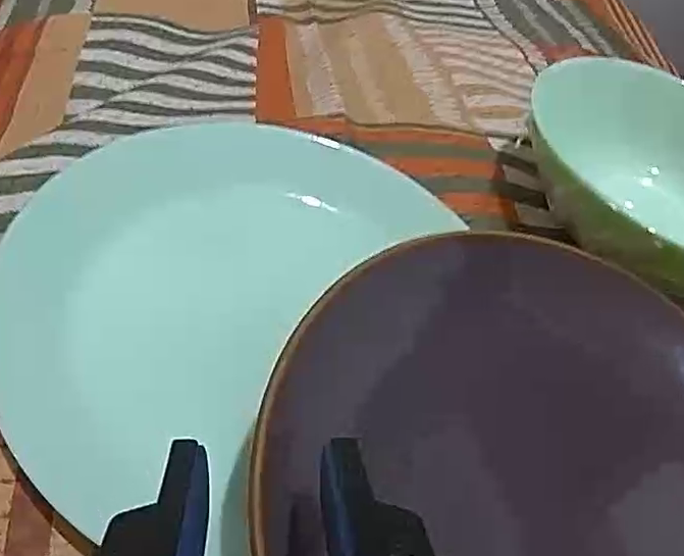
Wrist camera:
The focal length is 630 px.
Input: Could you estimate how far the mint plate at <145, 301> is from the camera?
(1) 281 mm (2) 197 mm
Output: 2
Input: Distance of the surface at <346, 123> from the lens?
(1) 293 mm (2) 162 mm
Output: 1
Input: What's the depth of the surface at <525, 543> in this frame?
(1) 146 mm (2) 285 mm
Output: 1
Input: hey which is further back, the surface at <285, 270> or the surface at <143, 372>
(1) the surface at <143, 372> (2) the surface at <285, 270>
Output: 2
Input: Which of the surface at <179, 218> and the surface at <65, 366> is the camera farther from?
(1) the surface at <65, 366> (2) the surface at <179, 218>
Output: 2
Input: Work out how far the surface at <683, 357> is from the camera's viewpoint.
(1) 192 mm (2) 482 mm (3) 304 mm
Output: 1
